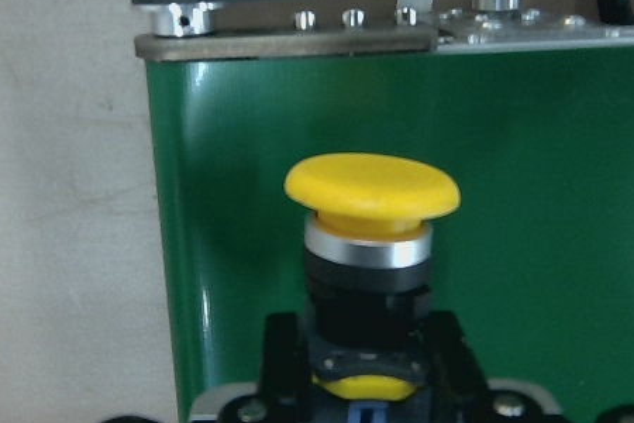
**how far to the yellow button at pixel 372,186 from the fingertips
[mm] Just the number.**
47

